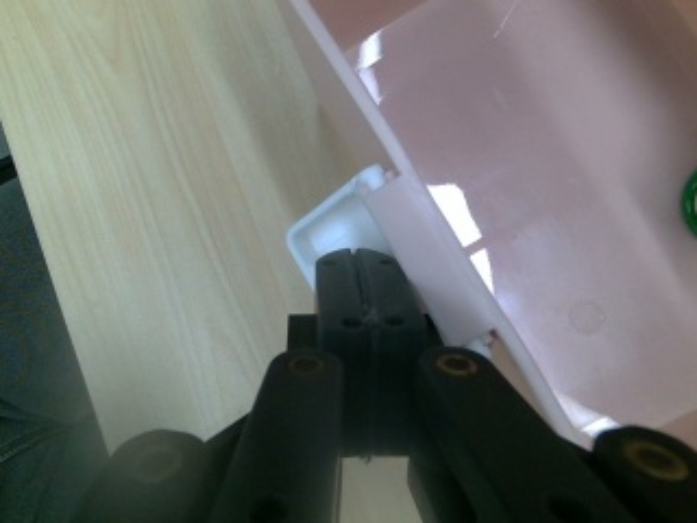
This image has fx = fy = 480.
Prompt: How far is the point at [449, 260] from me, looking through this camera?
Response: approximately 9.5 centimetres

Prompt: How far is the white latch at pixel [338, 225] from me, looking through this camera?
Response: approximately 13.5 centimetres

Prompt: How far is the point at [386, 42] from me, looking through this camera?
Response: approximately 21.4 centimetres

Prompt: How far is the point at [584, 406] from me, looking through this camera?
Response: approximately 20.3 centimetres

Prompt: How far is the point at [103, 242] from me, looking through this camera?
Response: approximately 22.7 centimetres

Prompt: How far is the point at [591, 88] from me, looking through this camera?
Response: approximately 20.6 centimetres

